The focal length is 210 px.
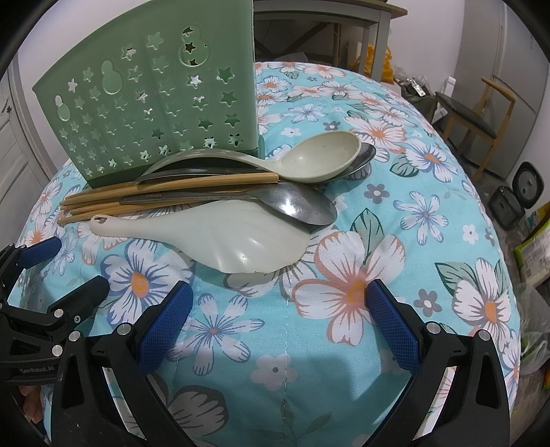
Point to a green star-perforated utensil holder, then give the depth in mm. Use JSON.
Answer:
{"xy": [154, 103], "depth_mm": 103}

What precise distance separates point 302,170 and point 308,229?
1.78 inches

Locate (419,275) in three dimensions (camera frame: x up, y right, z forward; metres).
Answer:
(-0.030, 0.084, 0.105)

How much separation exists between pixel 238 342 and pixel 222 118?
0.430ft

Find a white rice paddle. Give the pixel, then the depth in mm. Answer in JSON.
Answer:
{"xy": [237, 237], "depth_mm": 117}

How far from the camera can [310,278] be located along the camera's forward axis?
0.10 m

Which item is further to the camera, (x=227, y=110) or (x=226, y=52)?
(x=227, y=110)

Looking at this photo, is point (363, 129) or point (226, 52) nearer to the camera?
point (226, 52)

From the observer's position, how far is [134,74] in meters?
0.08

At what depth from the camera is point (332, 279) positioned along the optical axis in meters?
0.11

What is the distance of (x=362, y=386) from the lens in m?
0.07

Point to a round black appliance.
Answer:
(523, 185)

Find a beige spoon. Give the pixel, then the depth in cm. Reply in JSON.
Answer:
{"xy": [316, 157], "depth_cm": 14.8}

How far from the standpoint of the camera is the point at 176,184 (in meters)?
0.13

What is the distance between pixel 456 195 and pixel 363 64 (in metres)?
1.09

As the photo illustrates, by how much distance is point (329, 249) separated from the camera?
116mm

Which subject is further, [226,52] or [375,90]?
[375,90]

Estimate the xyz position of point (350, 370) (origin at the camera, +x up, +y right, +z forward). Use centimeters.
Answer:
(-6.5, 3.1, 7.5)

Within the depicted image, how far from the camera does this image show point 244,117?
0.12 metres

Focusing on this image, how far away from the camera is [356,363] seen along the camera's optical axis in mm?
77

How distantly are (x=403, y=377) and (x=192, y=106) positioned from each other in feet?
0.64

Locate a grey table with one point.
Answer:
(326, 20)
